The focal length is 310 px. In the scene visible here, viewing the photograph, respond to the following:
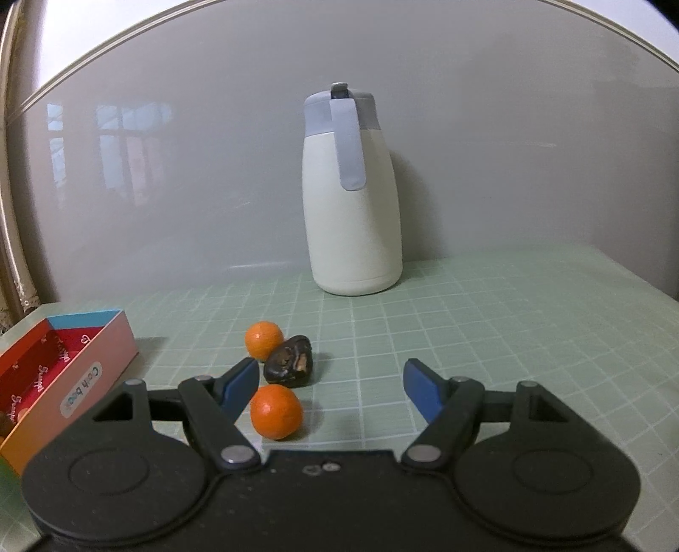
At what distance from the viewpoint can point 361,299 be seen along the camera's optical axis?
40.4cm

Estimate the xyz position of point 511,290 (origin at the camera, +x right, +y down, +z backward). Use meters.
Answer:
(0.238, 0.001, -0.373)

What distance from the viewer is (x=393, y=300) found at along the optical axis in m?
0.393

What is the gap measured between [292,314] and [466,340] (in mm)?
212

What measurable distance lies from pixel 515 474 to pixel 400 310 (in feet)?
1.062

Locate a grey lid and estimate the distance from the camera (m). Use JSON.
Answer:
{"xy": [318, 115], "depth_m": 0.343}

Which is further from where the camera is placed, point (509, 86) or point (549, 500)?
point (509, 86)

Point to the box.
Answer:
(63,378)

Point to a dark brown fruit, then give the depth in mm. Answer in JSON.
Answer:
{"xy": [289, 361], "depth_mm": 255}

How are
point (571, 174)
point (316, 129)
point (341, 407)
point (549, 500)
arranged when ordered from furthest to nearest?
point (571, 174) > point (316, 129) > point (341, 407) > point (549, 500)

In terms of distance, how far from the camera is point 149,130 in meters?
0.450

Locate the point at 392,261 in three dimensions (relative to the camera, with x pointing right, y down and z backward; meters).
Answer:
(0.079, -0.037, -0.412)

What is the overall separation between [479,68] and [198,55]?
483 millimetres

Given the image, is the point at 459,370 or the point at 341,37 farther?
the point at 341,37

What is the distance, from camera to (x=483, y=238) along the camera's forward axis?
0.505m

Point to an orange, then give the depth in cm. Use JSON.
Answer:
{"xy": [276, 411], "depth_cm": 19.5}

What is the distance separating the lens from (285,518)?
0.133 ft

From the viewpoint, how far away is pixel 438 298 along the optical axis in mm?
381

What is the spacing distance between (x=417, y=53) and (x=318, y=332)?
1.505ft

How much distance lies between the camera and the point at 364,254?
39.1 cm

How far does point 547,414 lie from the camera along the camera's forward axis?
0.069m

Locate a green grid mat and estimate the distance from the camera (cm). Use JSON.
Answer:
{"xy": [487, 340], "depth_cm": 28.4}
